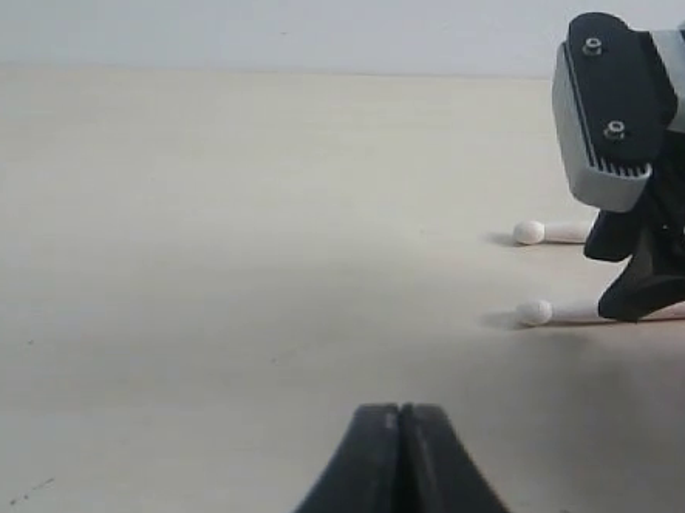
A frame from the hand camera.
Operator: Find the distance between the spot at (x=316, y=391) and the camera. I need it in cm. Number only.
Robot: 36.3
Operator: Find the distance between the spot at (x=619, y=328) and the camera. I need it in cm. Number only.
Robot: 39.9
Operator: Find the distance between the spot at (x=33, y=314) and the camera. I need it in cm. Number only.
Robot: 40.8
